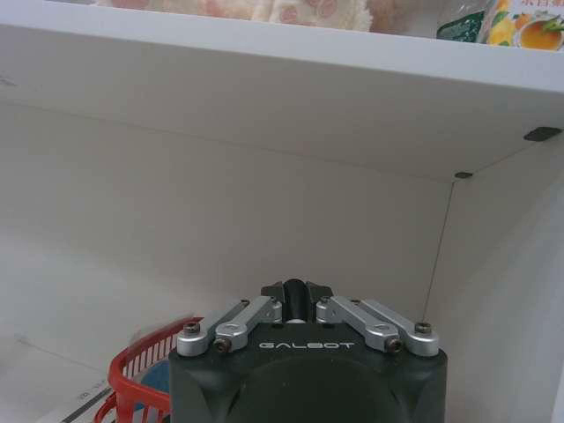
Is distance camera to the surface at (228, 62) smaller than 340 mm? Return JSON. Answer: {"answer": true}
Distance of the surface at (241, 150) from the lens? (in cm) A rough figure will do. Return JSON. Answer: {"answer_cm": 41}
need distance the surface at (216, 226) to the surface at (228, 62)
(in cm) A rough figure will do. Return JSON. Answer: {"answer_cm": 26}
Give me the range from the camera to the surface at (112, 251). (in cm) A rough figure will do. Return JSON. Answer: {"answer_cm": 45}
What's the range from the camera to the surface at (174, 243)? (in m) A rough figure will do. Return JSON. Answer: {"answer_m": 0.43}
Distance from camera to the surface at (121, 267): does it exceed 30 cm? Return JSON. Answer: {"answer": true}
